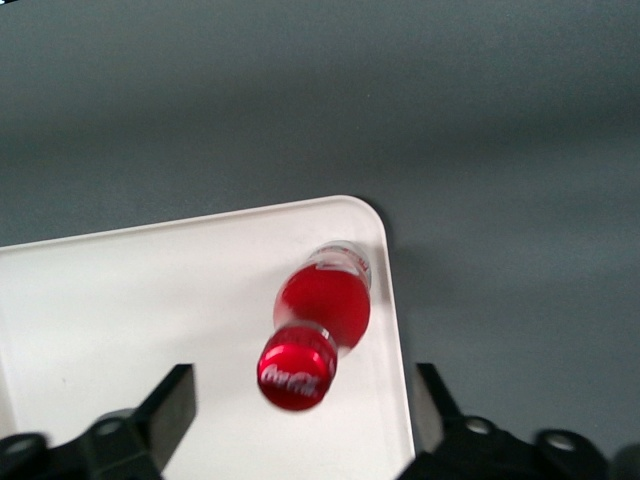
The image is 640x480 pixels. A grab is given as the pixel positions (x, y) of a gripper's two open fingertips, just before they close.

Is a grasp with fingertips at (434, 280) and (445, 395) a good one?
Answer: No

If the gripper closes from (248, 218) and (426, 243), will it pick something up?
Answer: No

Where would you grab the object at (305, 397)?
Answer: [[249, 325], [361, 365]]

